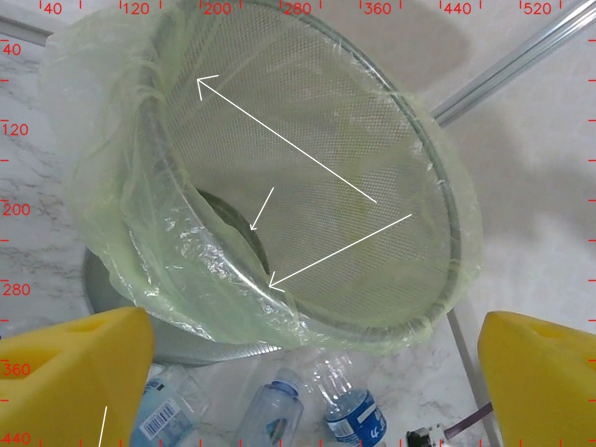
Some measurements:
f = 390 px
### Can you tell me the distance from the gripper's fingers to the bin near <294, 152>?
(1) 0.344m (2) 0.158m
(1) 0.344m

